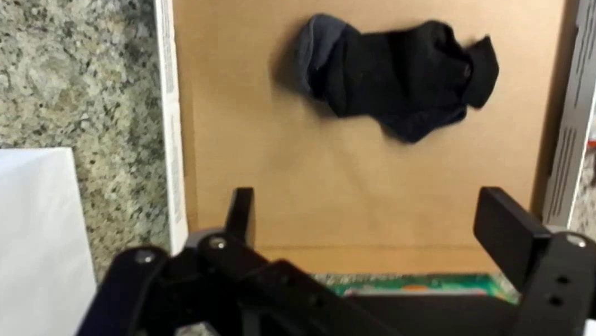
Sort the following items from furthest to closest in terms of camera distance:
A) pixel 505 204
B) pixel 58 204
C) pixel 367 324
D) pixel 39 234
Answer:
1. pixel 58 204
2. pixel 39 234
3. pixel 505 204
4. pixel 367 324

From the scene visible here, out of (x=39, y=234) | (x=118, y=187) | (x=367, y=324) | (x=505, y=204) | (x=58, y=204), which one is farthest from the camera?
(x=118, y=187)

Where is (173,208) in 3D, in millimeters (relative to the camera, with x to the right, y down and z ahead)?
(-126, 41, 411)

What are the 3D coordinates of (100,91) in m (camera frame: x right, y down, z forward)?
(-0.199, -0.078, 0.411)

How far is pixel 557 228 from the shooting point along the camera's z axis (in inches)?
17.31

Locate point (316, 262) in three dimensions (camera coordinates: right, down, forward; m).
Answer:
(0.020, 0.105, 0.456)

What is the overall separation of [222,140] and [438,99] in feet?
0.720

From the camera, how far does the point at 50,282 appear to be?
392 millimetres

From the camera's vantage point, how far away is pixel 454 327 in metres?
0.086

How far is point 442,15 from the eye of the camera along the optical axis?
398mm

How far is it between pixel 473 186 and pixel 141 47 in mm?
375

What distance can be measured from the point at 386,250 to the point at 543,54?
257 millimetres

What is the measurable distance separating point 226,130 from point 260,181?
0.065m

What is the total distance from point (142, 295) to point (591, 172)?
502mm

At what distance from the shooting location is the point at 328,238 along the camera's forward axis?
0.458m

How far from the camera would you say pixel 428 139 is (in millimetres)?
432

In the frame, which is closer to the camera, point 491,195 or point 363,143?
point 491,195

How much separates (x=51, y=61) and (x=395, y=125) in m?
0.349

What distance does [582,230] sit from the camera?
1.537 ft

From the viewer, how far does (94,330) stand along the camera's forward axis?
83mm

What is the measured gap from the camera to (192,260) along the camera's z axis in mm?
114

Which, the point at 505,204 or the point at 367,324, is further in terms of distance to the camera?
the point at 505,204
